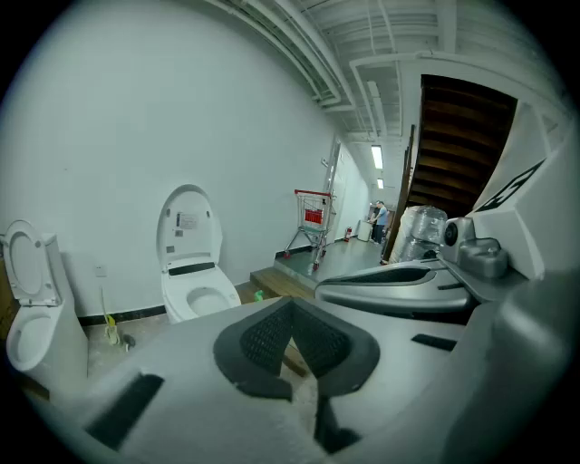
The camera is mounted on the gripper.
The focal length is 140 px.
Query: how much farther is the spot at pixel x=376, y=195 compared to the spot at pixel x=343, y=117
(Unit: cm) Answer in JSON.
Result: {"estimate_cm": 286}
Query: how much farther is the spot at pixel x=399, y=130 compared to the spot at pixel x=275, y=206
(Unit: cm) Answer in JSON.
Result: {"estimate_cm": 33}
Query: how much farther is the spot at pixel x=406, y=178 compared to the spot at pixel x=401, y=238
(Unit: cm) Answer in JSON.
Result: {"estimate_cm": 48}
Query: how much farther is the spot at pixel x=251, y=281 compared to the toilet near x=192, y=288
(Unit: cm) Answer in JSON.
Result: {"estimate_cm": 77}
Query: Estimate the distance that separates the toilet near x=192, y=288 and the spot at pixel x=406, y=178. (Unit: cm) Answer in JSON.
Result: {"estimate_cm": 358}
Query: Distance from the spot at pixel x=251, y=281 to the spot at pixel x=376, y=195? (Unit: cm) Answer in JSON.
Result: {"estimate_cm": 557}
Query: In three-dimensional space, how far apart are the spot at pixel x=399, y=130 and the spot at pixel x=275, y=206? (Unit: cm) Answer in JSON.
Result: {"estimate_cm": 275}
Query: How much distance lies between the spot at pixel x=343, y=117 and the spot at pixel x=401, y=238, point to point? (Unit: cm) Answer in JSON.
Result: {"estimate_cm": 236}
